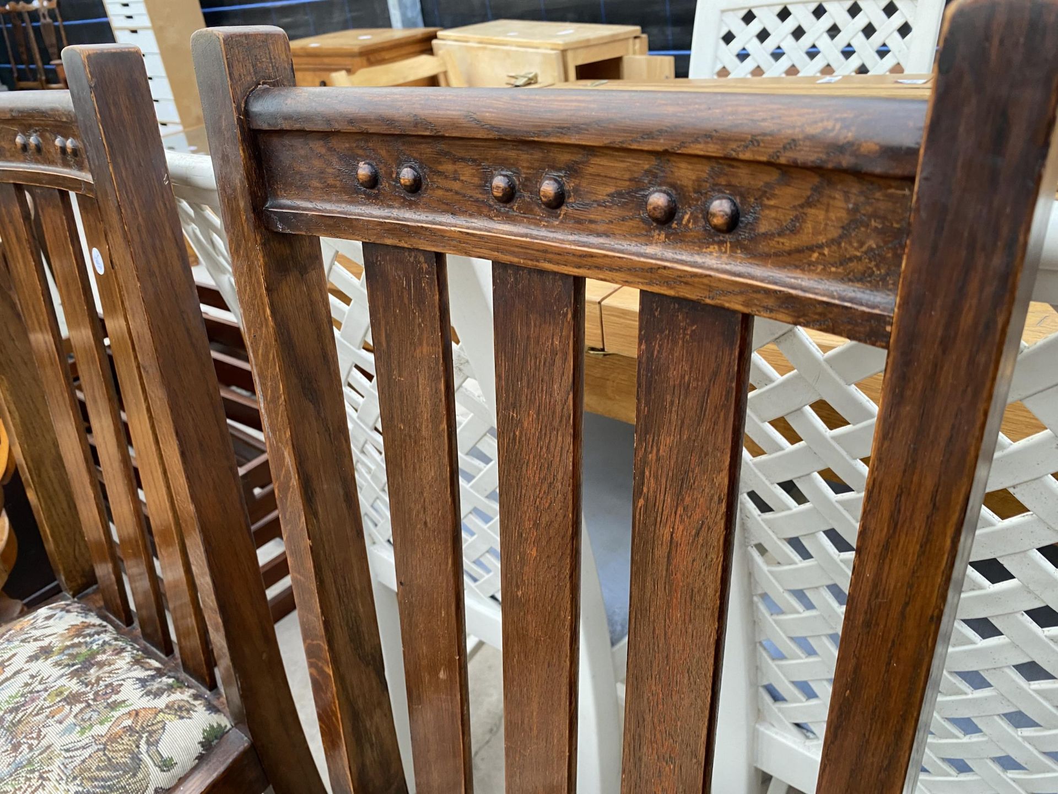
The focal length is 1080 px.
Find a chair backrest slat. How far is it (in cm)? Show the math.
Position in the image: (151, 463)
Endpoints: (84, 196), (206, 687)
Size in the image = sqrt((206 - 84)**2 + (687 - 196)**2) = 506 px
Real size ~ 41.7 cm
Depth = focal length * real size / size in the image = 1080 * 41.7 / 506 = 89.0 cm
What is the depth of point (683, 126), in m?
0.57
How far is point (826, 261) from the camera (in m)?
0.57
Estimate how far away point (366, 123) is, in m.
0.63
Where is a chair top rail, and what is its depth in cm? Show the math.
Position in the image: (615, 189)
Endpoints: (260, 147), (906, 221)
Size in the image = sqrt((906 - 260)**2 + (221 - 147)**2) = 650 px
Real size ~ 35.1 cm
Depth = focal length * real size / size in the image = 1080 * 35.1 / 650 = 58.3 cm
